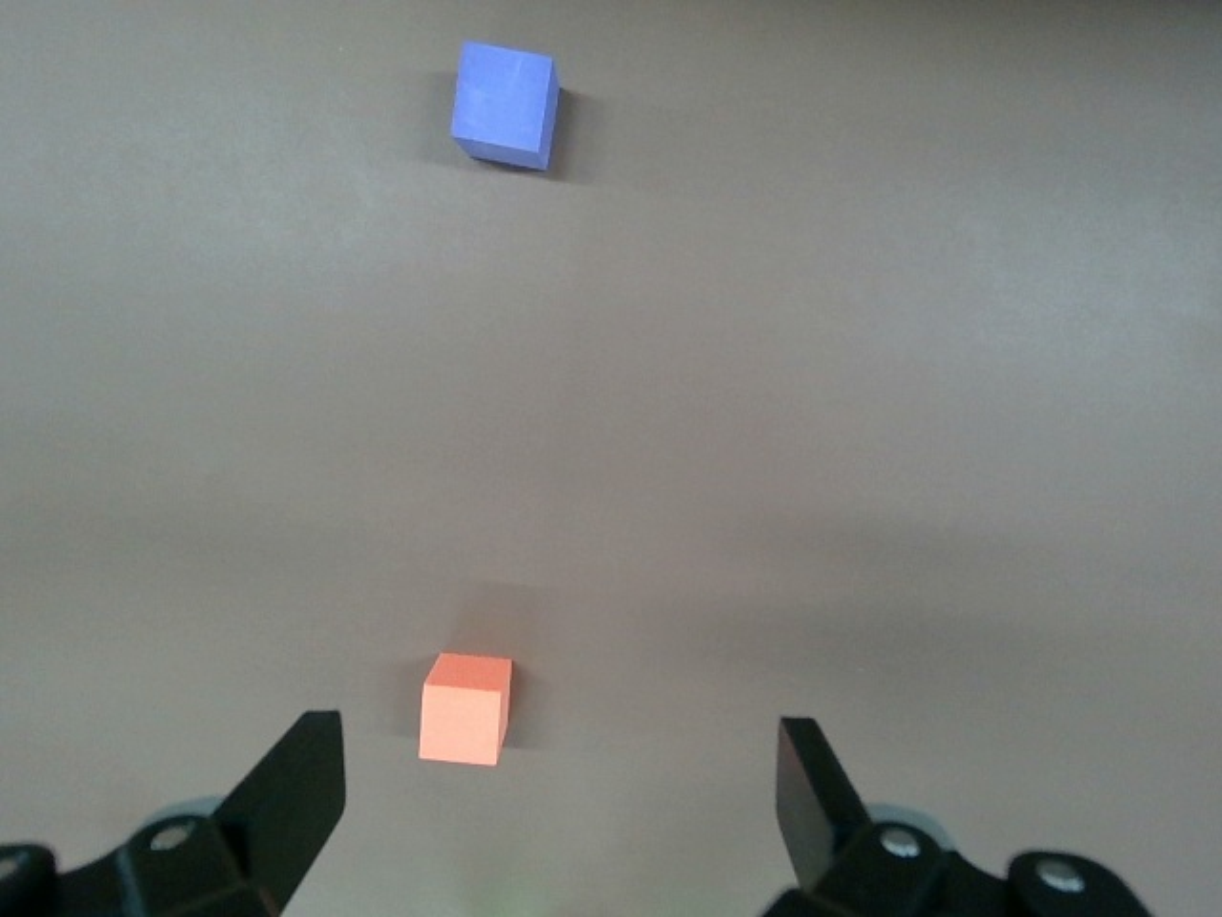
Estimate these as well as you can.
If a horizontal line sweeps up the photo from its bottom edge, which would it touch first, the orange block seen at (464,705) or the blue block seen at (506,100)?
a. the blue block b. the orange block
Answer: b. the orange block
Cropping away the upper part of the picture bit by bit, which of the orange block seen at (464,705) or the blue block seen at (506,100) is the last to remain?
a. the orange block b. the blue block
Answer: a. the orange block
